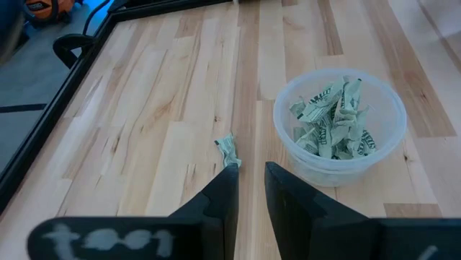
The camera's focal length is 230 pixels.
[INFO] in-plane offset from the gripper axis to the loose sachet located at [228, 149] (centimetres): 1.5 to the left; 6.6 down
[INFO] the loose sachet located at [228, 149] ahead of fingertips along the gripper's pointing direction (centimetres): 17.5
